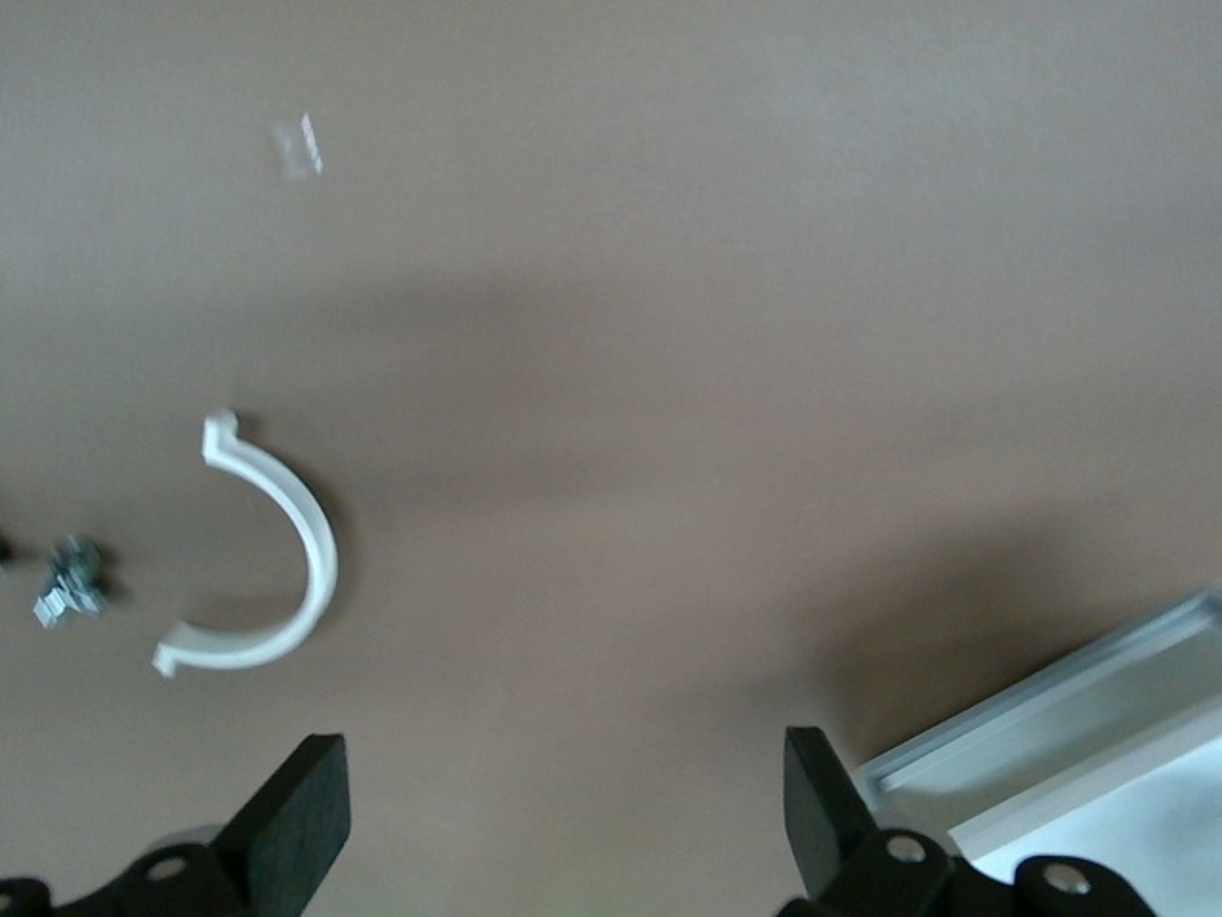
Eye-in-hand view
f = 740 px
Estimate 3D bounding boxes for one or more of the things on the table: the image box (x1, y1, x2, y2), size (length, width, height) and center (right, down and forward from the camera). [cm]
white curved plastic part: [153, 411, 338, 678], [19.1, 10.0, 2.0], [-23.3, 7.1, 49.1] cm

